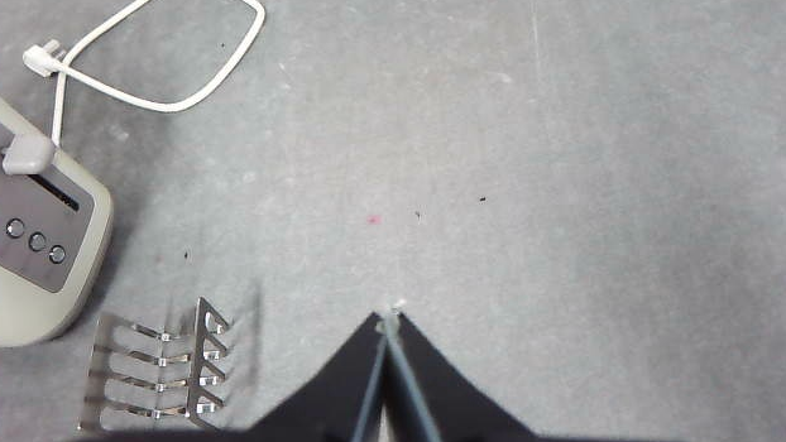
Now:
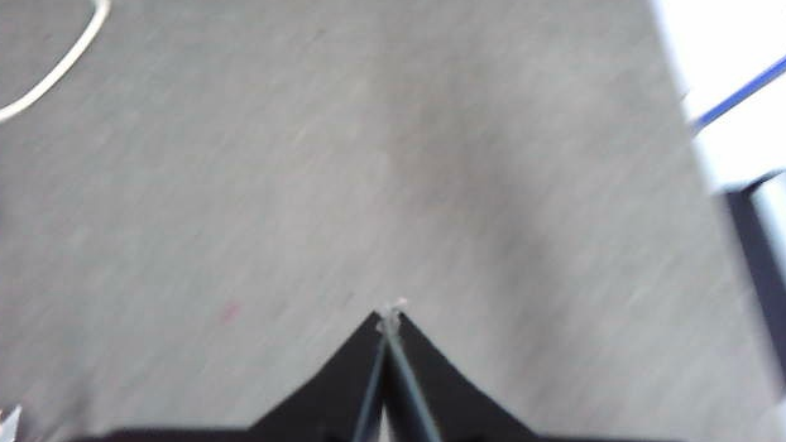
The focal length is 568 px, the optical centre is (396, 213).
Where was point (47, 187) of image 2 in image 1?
[224, 146]
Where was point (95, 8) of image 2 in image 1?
[254, 18]
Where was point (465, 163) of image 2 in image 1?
[595, 64]
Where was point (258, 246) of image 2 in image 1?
[392, 167]
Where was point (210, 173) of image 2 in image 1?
[347, 116]
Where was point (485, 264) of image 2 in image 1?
[631, 152]
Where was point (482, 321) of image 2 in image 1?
[634, 207]
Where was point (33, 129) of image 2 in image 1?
[214, 108]
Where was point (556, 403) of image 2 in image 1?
[746, 283]
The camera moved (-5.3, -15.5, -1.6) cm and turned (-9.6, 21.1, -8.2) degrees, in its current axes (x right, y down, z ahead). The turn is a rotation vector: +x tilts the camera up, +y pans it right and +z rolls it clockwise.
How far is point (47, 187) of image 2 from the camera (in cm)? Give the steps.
Same point in image 1: (224, 146)
Lens distortion: small
Without the rotation = (224, 146) rotated by (9.6, -21.1, 8.2) degrees = (-38, -28)
Parallax in y = -28 - 187 = -215 px
Pixels from centre = -28 - 213 = -241 px
Depth = (focal length * move down - pixels from centre * move ahead) / parallax = (568 * (-15.5) - (-241) * (-1.6)) / (-215) = (-8804 - 385.6) / (-215) = -9189.6 / (-215) = 42.7 cm
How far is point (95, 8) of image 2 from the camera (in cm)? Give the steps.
Same point in image 1: (254, 18)
Lens distortion: small
Without the rotation = (254, 18) rotated by (9.6, -21.1, 8.2) degrees = (19, -188)
Parallax in y = -188 - 8 = -196 px
Pixels from centre = -188 - 213 = -401 px
Depth = (focal length * move down - pixels from centre * move ahead) / parallax = (568 * (-15.5) - (-401) * (-1.6)) / (-196) = (-8804 - 641.6) / (-196) = -9445.6 / (-196) = 48.2 cm
